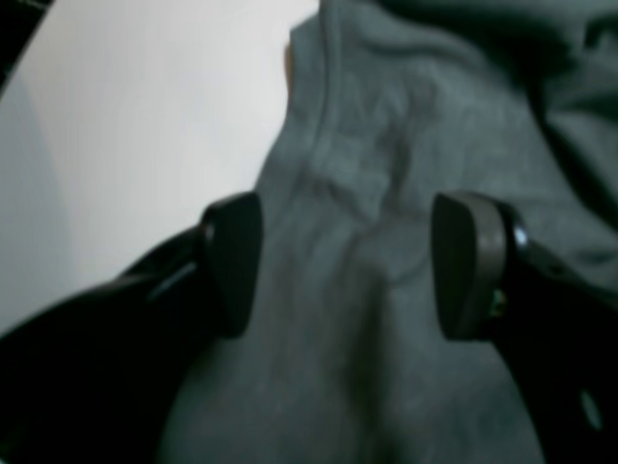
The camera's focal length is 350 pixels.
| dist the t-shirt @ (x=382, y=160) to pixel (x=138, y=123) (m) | 0.141 |
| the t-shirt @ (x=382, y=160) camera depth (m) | 0.208 |
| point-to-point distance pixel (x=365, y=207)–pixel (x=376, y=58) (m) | 0.095 |
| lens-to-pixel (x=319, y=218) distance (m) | 0.203 |
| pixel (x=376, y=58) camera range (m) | 0.216 |
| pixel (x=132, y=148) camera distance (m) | 0.209 |
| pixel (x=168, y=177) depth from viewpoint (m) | 0.210 |
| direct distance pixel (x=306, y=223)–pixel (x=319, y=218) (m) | 0.008 |
